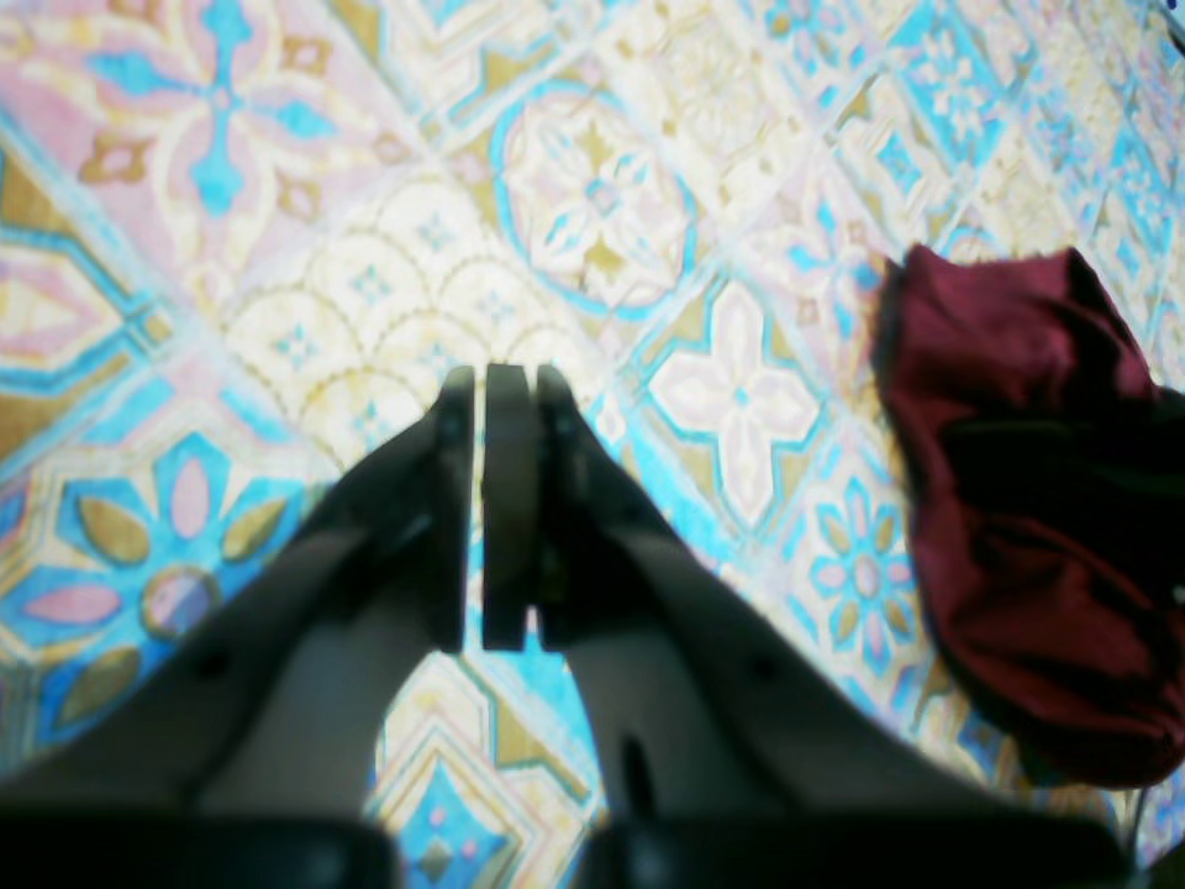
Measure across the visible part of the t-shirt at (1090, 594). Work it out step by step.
Real size ≈ 23.9 cm
Edge pixels: (1026, 259), (1127, 788)
Apparent size = √((1127 − 1026)² + (788 − 259)²) = 539 px
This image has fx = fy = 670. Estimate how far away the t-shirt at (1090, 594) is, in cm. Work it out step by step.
Depth = focal length × real size ÷ apparent size = 670 × 23.9 ÷ 539 = 29.7 cm
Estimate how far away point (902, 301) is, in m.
0.30
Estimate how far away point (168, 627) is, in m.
0.15
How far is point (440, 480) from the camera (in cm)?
9.1
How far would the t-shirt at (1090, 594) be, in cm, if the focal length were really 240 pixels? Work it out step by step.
Depth = focal length × real size ÷ apparent size = 240 × 23.9 ÷ 539 = 10.6 cm
